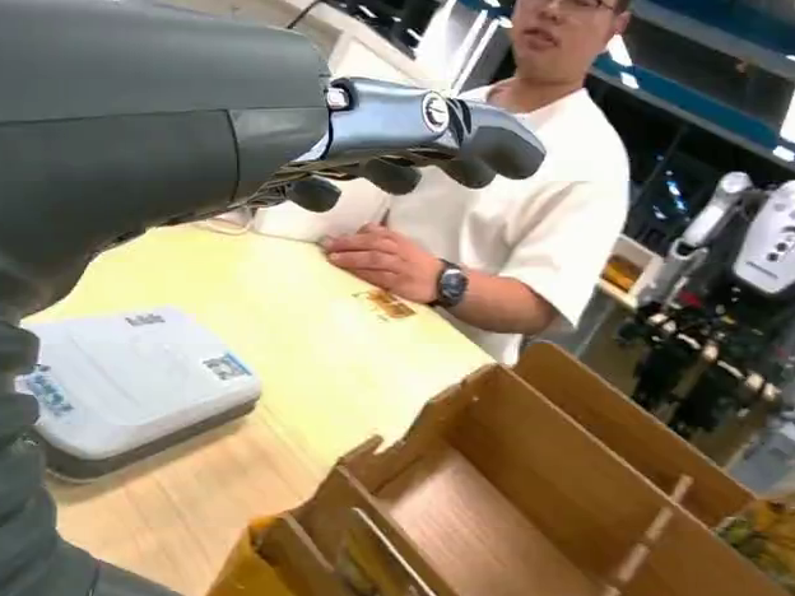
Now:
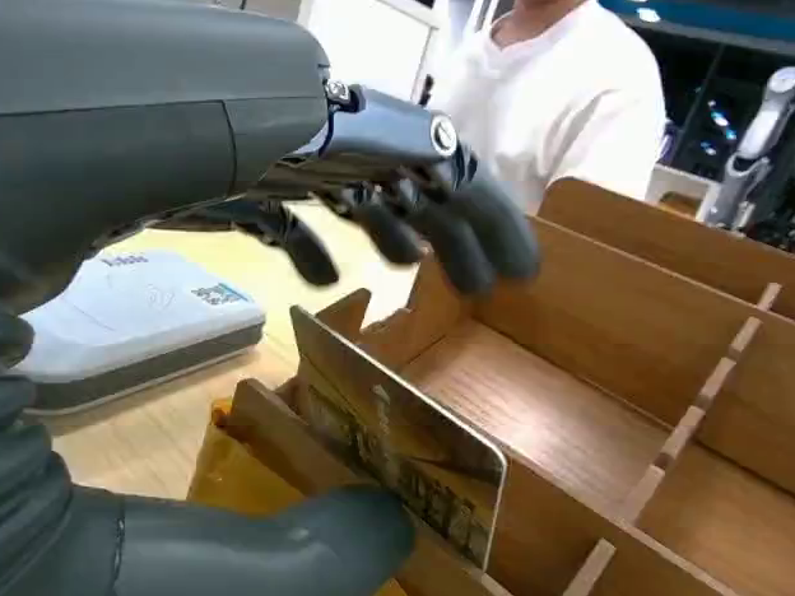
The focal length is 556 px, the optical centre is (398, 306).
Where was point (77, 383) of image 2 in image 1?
[104, 460]
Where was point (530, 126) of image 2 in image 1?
[507, 196]
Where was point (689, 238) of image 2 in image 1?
[628, 414]
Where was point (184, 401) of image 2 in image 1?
[189, 473]
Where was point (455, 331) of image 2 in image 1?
[429, 452]
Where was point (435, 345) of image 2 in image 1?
[414, 464]
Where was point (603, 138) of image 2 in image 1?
[570, 223]
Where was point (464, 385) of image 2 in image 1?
[436, 509]
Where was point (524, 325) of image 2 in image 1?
[489, 458]
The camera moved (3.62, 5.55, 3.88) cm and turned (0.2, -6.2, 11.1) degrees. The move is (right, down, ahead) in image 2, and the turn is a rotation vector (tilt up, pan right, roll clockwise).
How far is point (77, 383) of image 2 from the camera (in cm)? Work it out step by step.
Match in image 1: (104, 460)
Lens distortion: small
With the camera's turn undone = (104, 460) rotated by (-0.2, 6.2, -11.1) degrees = (209, 501)
Shift in x = 209 - 77 = 132 px
Pixels from centre = 209 - 398 = -189 px
Depth = (focal length * move right - pixels from centre * move ahead) / shift = (556 * 3.62 - (-189) * 3.88) / 132 = (2012.72 - (-733.32)) / 132 = 2746.04 / 132 = 20.8 cm
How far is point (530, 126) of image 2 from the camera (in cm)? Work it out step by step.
Match in image 1: (507, 196)
Lens distortion: small
With the camera's turn undone = (507, 196) rotated by (-0.2, 6.2, -11.1) degrees = (547, 170)
Shift in y = 170 - 126 = 44 px
Pixels from centre = 170 - 306 = -136 px
Depth = (focal length * move down - pixels from centre * move ahead) / shift = (556 * 5.55 - (-136) * 3.88) / 44 = (3085.8 - (-527.68)) / 44 = 3613.48 / 44 = 82.1 cm
